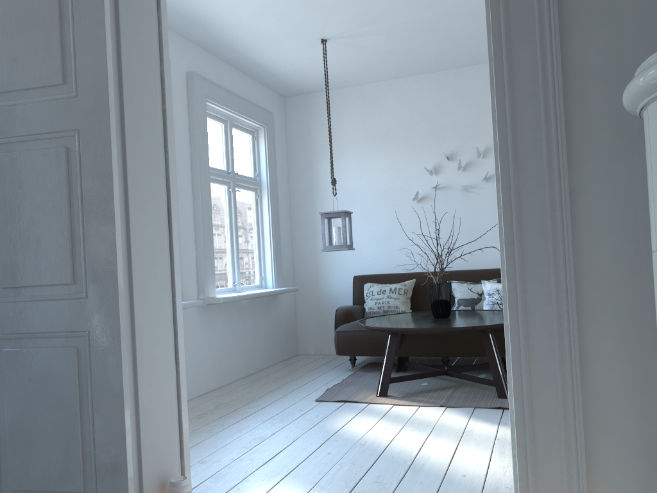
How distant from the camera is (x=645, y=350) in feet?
4.92

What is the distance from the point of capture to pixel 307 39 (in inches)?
184

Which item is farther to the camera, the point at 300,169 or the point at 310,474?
the point at 300,169

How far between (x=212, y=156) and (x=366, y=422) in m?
2.70

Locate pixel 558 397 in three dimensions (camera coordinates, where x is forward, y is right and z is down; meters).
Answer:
(1.53, 0.62, 0.38)

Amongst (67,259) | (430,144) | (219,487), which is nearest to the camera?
(67,259)

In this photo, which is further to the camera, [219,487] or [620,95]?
[219,487]

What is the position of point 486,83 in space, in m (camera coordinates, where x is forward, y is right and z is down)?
(5.48, 1.52, -1.67)

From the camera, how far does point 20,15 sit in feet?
6.80

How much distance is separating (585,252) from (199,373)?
346 centimetres

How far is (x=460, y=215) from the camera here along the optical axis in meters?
5.57

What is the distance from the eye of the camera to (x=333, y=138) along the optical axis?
603 cm

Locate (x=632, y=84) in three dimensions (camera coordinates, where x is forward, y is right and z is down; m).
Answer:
(1.19, 0.64, -0.36)

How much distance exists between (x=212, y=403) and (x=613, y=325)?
3182 millimetres

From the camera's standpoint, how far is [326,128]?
6.06 meters

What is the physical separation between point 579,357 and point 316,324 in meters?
4.70

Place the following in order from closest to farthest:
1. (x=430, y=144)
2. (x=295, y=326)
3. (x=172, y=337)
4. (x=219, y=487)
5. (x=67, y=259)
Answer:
(x=67, y=259) → (x=172, y=337) → (x=219, y=487) → (x=430, y=144) → (x=295, y=326)

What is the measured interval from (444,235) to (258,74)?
239cm

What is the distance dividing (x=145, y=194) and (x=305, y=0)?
8.07ft

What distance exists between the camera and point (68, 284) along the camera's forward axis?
2041mm

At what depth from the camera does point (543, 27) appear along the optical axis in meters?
1.53

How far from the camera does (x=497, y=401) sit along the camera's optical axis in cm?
371

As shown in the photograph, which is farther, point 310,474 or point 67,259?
point 310,474
